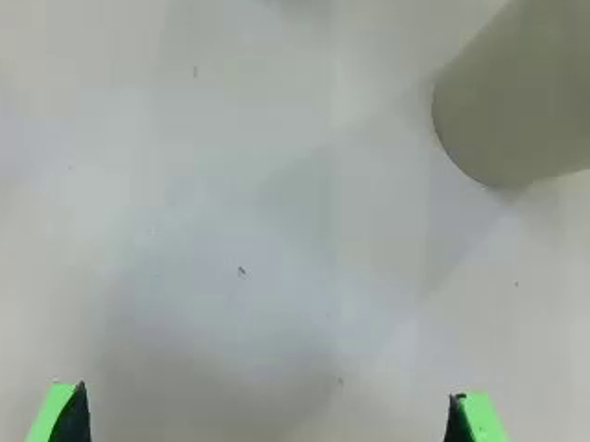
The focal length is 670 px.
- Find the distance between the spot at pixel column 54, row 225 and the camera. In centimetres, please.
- Its depth is about 24.0 cm.
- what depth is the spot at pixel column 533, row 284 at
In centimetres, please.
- Estimated at 28.3 cm.
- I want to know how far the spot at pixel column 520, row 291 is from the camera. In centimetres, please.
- Depth: 28.1 cm.
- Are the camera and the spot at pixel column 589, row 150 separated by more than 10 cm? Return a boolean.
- True
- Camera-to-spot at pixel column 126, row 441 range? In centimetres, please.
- 23.6 cm, roughly.
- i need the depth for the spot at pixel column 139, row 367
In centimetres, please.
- Maybe 24.1 cm.
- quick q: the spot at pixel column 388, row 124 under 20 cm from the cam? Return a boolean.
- False
